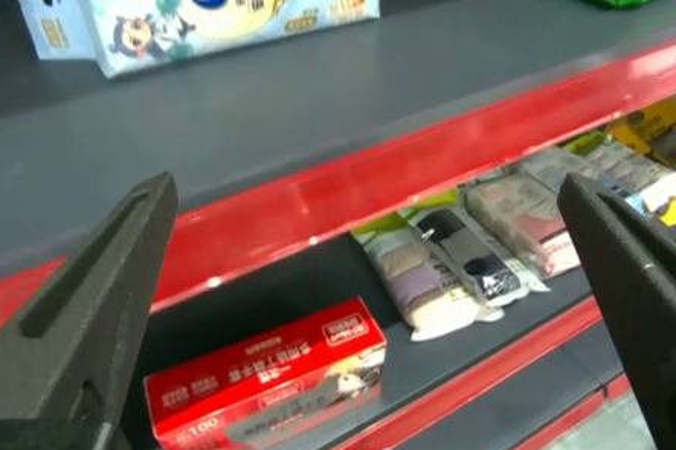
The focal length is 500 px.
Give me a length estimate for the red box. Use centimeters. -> About 24.1 cm.
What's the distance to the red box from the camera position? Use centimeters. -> That's 50.1 cm.
